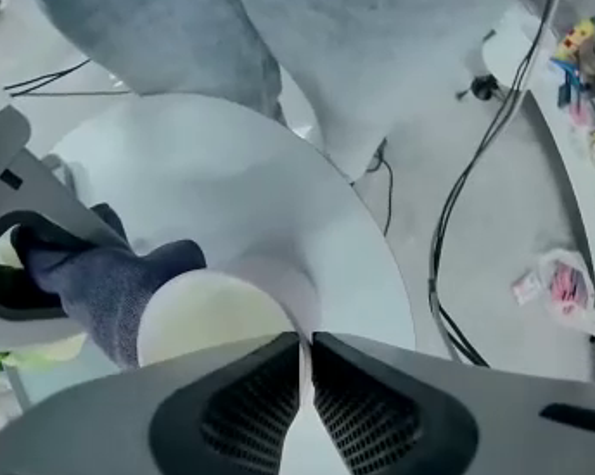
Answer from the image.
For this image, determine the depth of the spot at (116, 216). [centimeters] Depth: 16.5 centimeters.
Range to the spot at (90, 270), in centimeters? Around 10.9 centimeters.
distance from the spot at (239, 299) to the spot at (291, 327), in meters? Approximately 0.027 meters.
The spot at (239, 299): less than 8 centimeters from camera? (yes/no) no
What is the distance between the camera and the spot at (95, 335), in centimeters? 10.7 centimeters.
